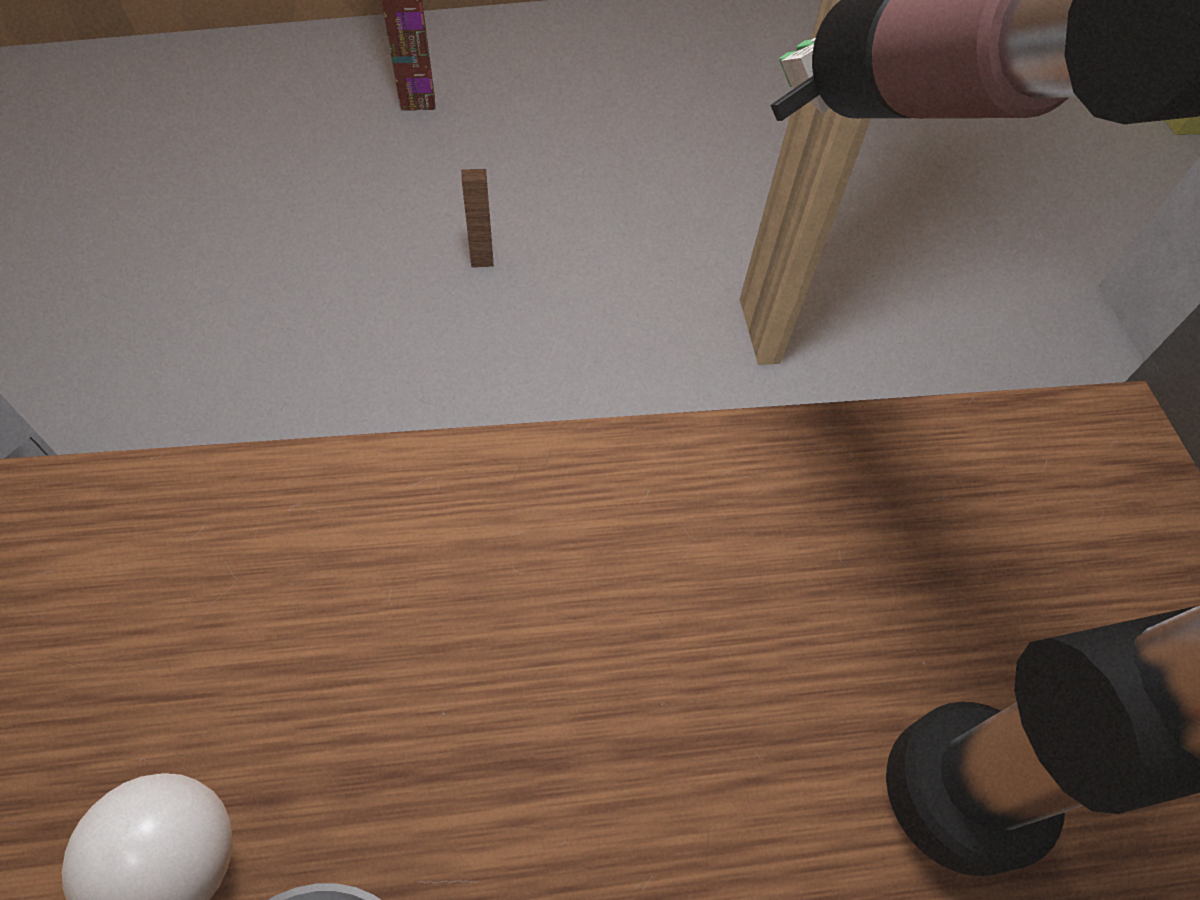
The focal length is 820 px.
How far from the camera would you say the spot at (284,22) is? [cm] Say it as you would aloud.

two hundred thirty-two centimetres

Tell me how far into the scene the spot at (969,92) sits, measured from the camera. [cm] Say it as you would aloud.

thirty-three centimetres

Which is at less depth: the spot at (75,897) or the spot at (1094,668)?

the spot at (1094,668)

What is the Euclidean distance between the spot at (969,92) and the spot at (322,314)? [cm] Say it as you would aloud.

one hundred sixty centimetres

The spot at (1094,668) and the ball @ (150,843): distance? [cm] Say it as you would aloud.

thirty-seven centimetres

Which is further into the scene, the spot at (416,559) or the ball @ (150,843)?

the spot at (416,559)

